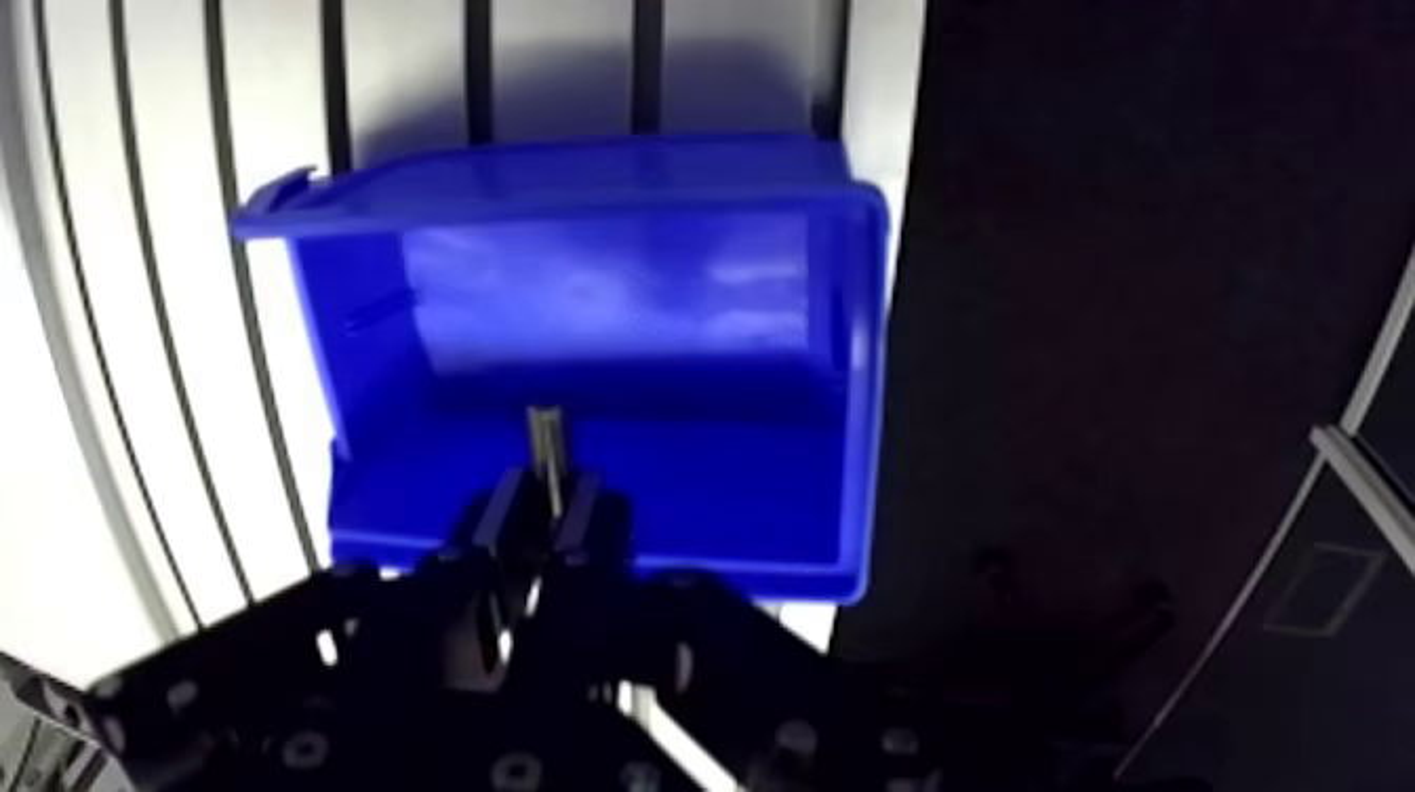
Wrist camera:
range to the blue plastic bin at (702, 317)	24.2 cm
